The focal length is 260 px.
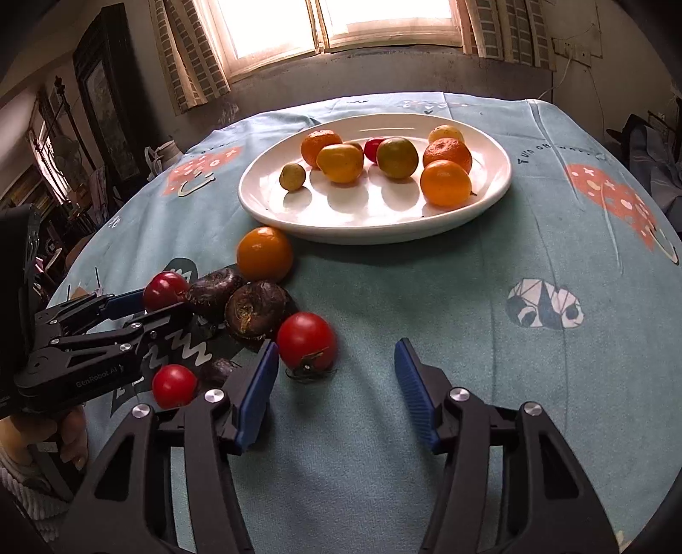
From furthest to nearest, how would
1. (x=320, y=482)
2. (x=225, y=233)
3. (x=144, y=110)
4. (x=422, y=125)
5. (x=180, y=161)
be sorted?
(x=144, y=110)
(x=180, y=161)
(x=422, y=125)
(x=225, y=233)
(x=320, y=482)

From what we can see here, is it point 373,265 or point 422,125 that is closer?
point 373,265

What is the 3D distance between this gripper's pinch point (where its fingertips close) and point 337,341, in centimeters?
0.9

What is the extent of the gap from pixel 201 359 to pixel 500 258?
0.677 ft

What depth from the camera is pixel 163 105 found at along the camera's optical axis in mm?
1031

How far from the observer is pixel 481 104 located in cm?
34.3

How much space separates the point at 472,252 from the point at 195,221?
0.923 feet

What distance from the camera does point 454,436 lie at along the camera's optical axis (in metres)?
0.061

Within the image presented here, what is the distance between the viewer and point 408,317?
13.8 centimetres

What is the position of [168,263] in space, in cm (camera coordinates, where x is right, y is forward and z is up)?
(-17.3, 22.8, 1.6)

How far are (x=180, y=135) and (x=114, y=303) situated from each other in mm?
1524

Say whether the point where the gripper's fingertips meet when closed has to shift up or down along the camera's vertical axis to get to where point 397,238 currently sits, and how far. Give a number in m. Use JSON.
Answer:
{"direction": "up", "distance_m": 0.060}

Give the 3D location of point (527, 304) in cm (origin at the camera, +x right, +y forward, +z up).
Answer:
(10.9, 12.1, -1.5)

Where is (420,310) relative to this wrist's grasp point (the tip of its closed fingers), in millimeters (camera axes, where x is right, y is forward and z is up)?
(45, 10, 19)

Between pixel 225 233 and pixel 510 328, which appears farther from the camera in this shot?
pixel 225 233

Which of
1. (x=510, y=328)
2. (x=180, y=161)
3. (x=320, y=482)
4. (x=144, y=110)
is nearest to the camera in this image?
(x=320, y=482)

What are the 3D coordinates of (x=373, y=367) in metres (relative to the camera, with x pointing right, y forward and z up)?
(0.018, 0.123, -0.044)

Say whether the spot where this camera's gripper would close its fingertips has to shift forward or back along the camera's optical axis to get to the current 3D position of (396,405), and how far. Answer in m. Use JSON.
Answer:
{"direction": "back", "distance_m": 0.021}

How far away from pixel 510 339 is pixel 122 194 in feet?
7.168

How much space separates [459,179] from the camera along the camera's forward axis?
0.539 ft

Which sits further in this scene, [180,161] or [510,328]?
[180,161]

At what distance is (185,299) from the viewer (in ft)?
0.498

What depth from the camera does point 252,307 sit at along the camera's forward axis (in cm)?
14.2

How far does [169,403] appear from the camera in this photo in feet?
0.362

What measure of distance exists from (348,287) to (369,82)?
1036mm

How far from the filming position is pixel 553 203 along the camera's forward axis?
6.07 inches

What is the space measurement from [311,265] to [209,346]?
3.52 inches
